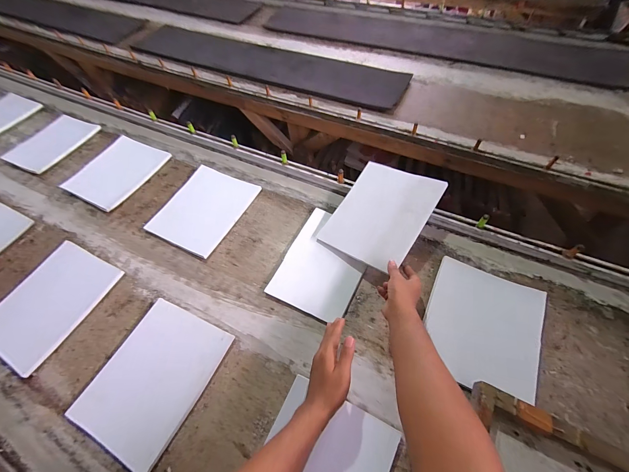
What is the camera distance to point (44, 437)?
0.521 metres

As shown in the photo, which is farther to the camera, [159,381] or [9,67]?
[9,67]

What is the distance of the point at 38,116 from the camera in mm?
1040

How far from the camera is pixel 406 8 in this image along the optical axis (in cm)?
135.4

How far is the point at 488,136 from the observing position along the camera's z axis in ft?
3.153

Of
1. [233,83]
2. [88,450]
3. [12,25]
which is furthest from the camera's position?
[12,25]

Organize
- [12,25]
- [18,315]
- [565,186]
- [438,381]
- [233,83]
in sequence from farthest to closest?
1. [12,25]
2. [233,83]
3. [565,186]
4. [18,315]
5. [438,381]

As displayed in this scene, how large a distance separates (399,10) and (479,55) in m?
0.482

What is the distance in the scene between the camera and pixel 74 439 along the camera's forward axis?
1.701 ft

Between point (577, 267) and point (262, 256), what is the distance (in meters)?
0.731

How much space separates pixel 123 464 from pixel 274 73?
1.288 m

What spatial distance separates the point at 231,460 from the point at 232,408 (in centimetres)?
7.9

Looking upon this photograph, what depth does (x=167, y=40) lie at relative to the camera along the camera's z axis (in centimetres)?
139.1

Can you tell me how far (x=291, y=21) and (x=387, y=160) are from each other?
893 millimetres

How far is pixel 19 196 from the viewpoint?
0.842 metres

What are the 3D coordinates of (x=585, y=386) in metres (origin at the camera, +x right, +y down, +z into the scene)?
(0.502, 0.280, 0.512)

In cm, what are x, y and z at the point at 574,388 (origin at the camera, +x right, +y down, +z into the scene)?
(48.3, 28.4, 51.3)

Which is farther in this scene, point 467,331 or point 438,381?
point 467,331

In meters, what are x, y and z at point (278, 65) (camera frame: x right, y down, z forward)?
(-0.153, -0.724, 1.176)

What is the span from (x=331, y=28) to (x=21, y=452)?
1817mm

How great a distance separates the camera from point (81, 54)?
4.850 ft

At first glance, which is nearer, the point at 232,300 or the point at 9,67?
the point at 232,300

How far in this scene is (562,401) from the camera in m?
0.507
